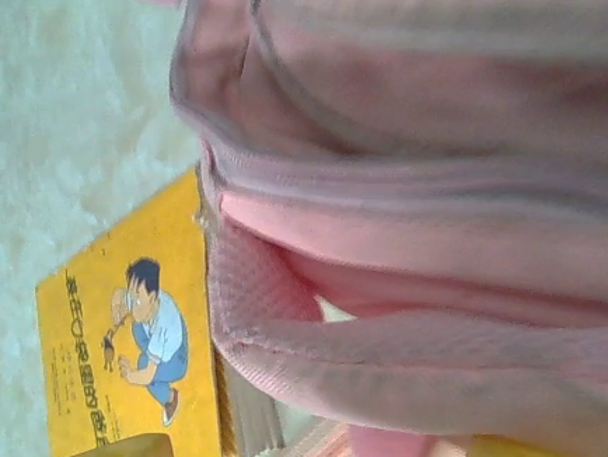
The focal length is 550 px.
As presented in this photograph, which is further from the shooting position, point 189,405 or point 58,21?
point 58,21

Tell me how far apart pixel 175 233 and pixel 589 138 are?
0.205m

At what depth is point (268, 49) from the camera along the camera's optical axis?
0.194m

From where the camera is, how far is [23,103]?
0.455 metres

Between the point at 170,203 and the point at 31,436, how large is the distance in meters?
0.282

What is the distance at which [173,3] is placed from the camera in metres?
0.312

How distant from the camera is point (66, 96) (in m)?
0.401

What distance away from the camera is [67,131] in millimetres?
399

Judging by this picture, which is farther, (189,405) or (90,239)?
(90,239)

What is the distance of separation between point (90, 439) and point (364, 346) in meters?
0.300

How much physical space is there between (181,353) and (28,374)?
24.7cm

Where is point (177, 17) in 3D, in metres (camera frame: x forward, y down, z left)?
(0.310, -0.116, 0.070)

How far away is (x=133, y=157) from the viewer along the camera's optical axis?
0.339 m

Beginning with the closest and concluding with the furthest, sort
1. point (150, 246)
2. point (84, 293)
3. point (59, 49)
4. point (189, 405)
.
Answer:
point (189, 405)
point (150, 246)
point (84, 293)
point (59, 49)

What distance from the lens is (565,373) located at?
8.5 centimetres

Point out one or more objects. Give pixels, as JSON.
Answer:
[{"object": "bag", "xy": [499, 122]}]

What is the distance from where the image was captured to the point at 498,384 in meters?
0.087

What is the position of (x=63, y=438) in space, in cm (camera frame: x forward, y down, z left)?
(36.3, 14.0, 16.0)
